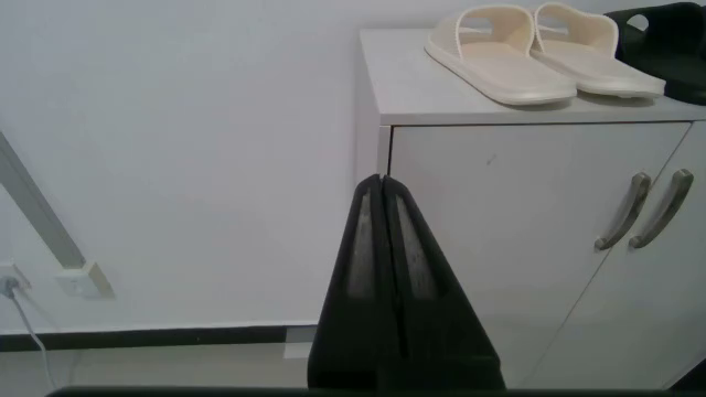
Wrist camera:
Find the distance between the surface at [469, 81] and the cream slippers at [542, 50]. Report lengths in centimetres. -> 7.2 centimetres.
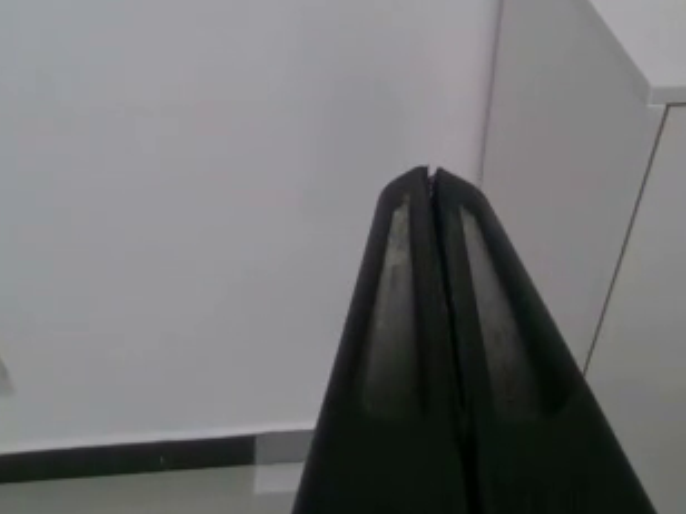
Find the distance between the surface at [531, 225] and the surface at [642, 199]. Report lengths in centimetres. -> 14.7 centimetres.
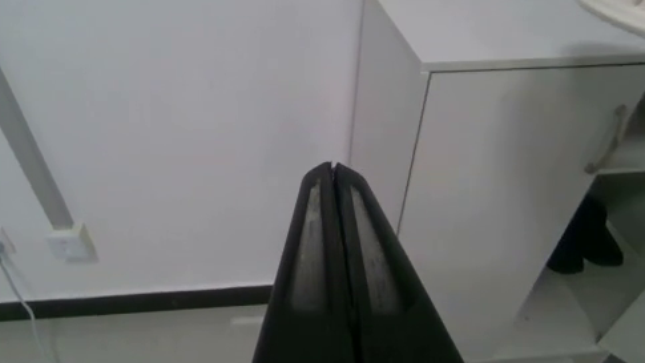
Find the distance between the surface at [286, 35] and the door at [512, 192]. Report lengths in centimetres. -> 32.7 centimetres.
